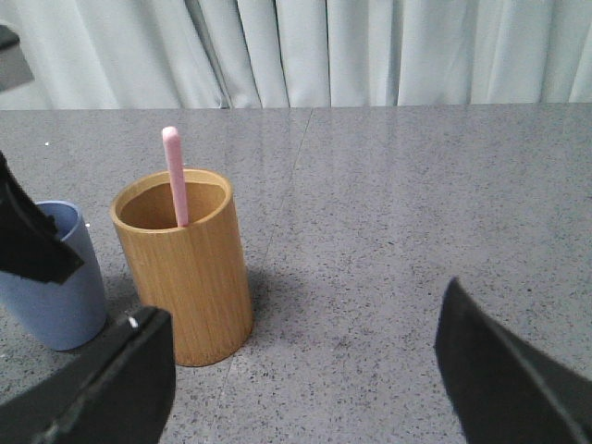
> Distance of the point at (462,235) from camera < 30 in?
Yes.
> i need the depth for the point at (127,128)
Answer in inches. Roughly is fine.
30 in from the camera.
> What's the camera depth reading for the point at (308,117)? Answer in inches. Roughly is fine.
Approximately 29 in.
> What depth does the camera see the point at (270,376) at? Answer in inches. Roughly is fine.
The point at (270,376) sits about 13 in away.
> distance from the point at (127,128) to the point at (353,354)? Answer in inches. Roughly is fine.
Estimated: 23 in.
> Who's farther from the camera here, the point at (353,354) or the point at (75,43)?
The point at (75,43) is deeper.
